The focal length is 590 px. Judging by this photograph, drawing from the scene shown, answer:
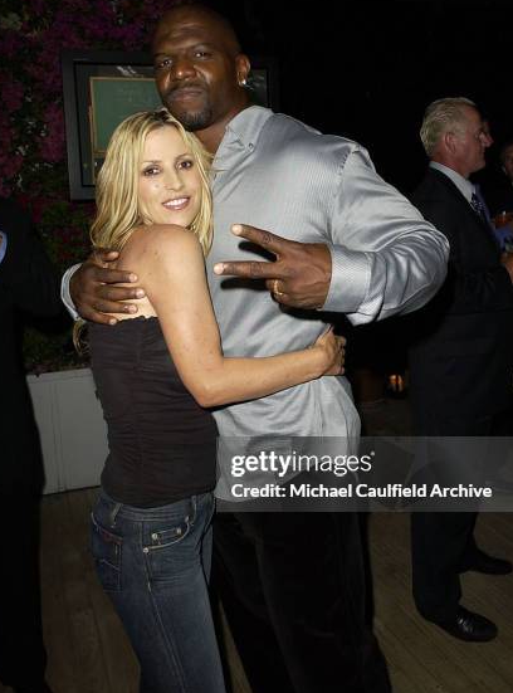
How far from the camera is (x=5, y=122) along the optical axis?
159 inches

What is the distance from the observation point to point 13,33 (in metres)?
3.99

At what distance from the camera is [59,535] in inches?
142

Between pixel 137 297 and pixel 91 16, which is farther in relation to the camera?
pixel 91 16

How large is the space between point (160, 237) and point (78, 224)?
10.3 feet

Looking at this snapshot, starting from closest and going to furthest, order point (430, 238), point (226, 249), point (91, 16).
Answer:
point (430, 238) < point (226, 249) < point (91, 16)

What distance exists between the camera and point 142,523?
4.57 ft

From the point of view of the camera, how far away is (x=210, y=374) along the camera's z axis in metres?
1.34

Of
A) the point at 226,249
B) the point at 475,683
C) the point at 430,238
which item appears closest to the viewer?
the point at 430,238

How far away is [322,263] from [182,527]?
73cm

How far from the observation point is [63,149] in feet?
13.7

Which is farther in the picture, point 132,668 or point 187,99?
point 132,668

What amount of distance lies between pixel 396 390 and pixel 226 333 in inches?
177

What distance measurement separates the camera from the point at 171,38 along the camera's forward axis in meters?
1.69

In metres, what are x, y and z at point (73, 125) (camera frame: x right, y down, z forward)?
(-1.27, -1.54, 4.10)

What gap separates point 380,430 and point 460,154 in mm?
2951

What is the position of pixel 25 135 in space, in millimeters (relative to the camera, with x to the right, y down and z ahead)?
(-1627, -1490, 4153)

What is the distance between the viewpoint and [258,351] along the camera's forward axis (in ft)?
5.04

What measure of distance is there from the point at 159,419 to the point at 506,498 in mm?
3049

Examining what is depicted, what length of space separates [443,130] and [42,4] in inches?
118

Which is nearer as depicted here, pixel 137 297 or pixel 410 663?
pixel 137 297

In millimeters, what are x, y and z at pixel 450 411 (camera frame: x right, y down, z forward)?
(826, 278, 2533)

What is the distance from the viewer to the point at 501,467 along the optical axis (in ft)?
13.2
